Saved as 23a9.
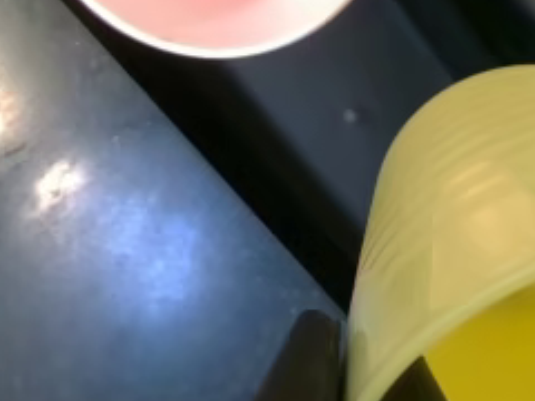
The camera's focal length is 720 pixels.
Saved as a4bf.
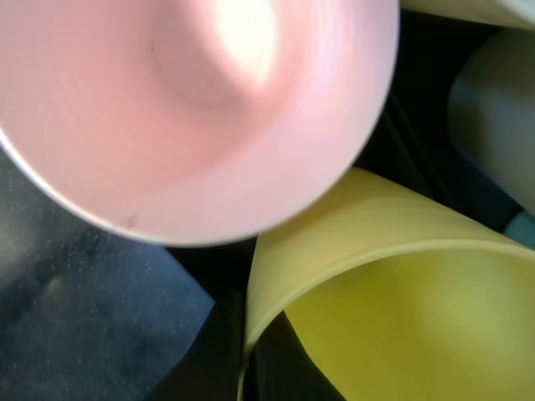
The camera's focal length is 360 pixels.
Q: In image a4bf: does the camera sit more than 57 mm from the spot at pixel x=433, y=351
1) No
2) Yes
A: 2
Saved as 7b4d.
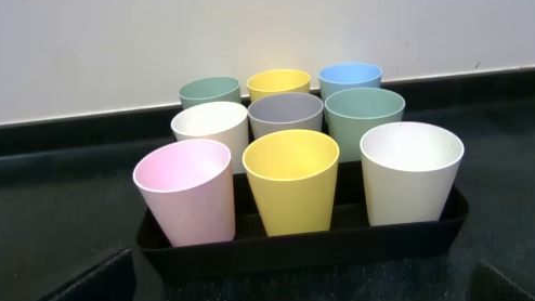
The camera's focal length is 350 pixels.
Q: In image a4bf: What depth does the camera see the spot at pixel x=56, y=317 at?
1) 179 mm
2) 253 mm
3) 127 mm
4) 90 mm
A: 1
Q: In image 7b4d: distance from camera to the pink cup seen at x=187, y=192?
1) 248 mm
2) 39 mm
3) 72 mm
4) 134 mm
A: 1
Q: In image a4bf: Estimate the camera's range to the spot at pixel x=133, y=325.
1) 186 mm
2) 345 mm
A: 1
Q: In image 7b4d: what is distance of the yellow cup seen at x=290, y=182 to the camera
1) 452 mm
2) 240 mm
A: 2
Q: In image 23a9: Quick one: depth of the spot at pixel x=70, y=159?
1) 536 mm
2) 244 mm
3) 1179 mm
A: 2
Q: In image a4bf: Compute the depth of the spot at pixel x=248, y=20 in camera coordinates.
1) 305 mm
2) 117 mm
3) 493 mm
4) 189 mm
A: 2
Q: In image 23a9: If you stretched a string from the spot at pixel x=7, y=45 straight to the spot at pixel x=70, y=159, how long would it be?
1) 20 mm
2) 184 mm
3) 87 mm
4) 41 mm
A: 4
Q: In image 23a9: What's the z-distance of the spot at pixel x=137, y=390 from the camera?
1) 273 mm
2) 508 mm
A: 1
